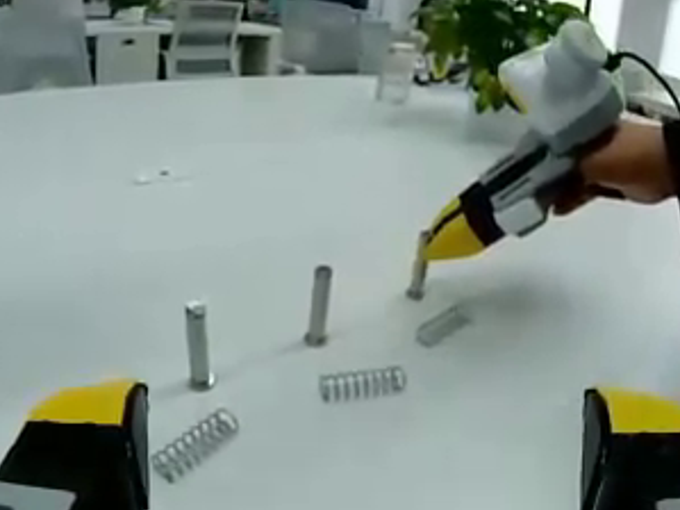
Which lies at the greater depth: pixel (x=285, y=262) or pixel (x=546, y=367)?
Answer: Pixel (x=285, y=262).
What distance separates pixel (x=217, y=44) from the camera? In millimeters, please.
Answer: About 2892mm.
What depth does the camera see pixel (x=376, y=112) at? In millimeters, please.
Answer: About 1014mm.
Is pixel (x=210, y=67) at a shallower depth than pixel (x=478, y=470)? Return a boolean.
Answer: False
